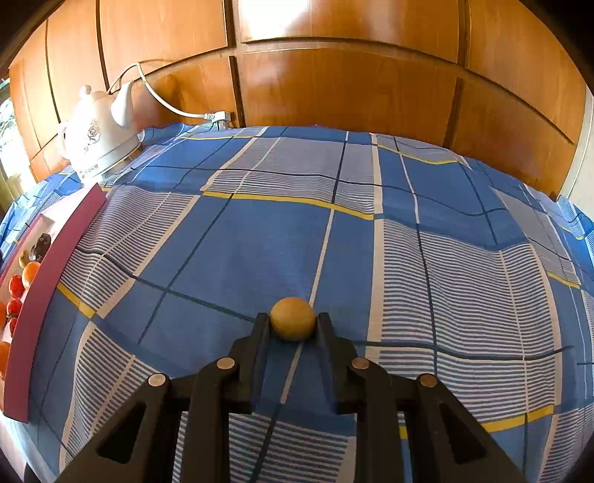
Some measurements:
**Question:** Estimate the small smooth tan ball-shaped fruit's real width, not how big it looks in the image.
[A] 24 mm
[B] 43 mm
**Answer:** A

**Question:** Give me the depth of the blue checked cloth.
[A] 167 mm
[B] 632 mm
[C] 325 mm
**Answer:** A

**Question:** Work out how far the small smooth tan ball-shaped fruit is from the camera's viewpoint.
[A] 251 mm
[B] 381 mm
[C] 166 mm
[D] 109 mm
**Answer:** D

